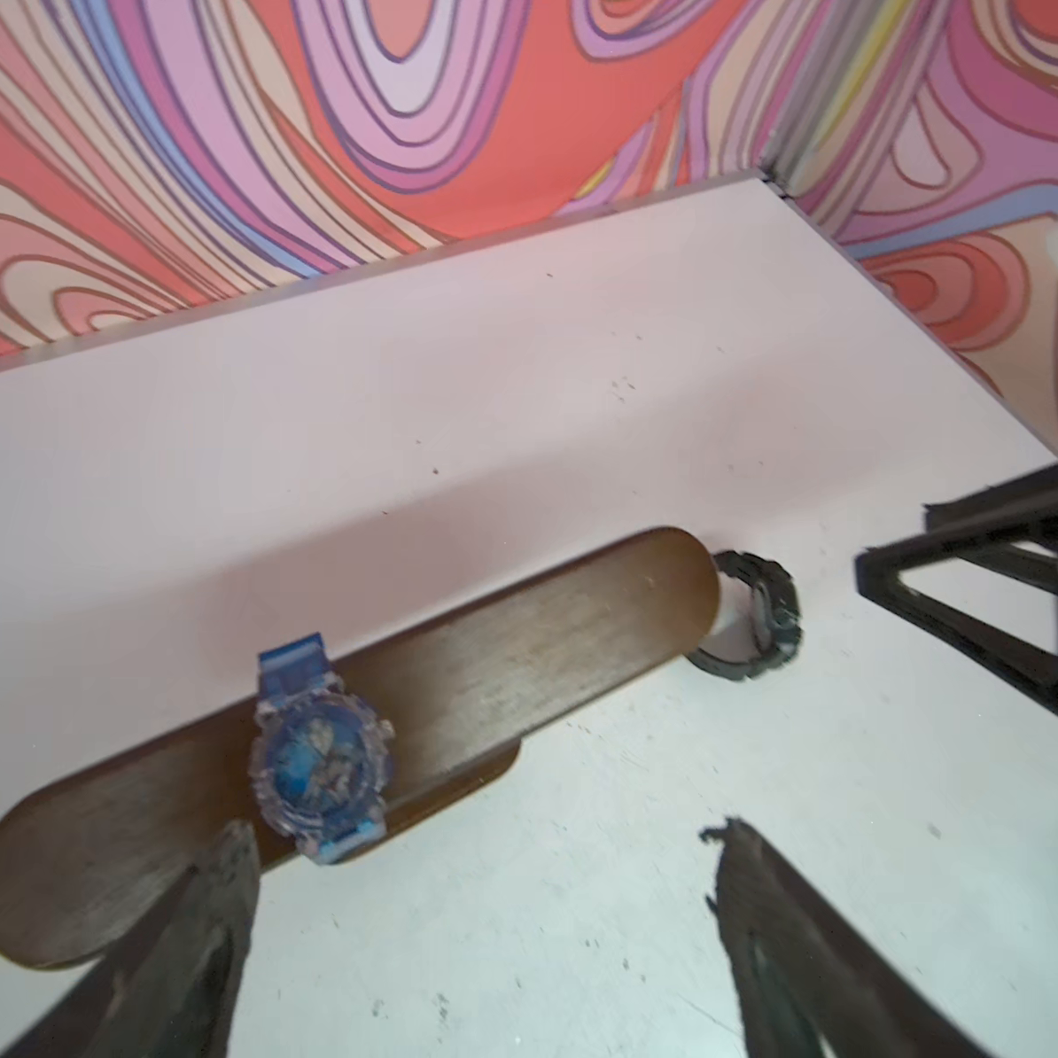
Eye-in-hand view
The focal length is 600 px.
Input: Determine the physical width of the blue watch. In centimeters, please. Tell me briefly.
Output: About 3.7 centimeters.
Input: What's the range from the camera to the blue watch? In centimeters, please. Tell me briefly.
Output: Depth: 16.8 centimeters.
